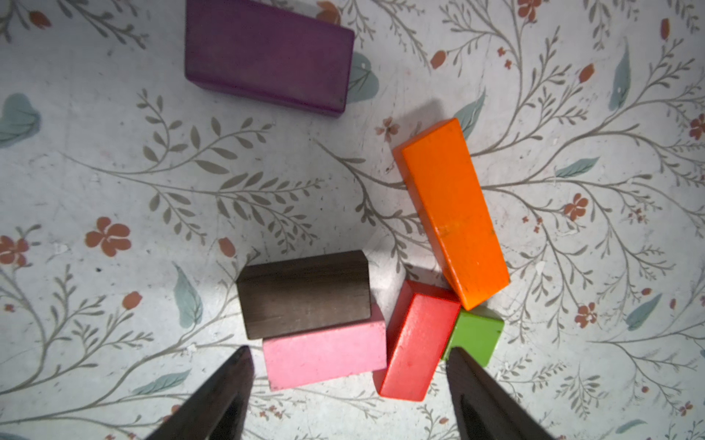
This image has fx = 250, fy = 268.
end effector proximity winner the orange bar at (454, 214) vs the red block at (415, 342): the red block
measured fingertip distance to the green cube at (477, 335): 81 millimetres
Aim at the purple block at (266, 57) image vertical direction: up
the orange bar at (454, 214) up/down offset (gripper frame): up 37 millimetres
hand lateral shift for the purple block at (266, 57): left 32 millimetres
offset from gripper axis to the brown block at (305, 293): left 22 millimetres / up 8 millimetres
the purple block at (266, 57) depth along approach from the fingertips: 44 millimetres
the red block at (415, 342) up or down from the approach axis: down
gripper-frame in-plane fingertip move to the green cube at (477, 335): right 70 millimetres / down 27 millimetres
